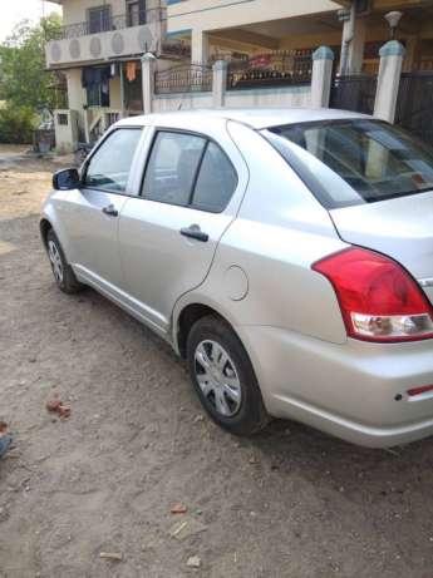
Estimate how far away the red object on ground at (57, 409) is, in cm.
303.3
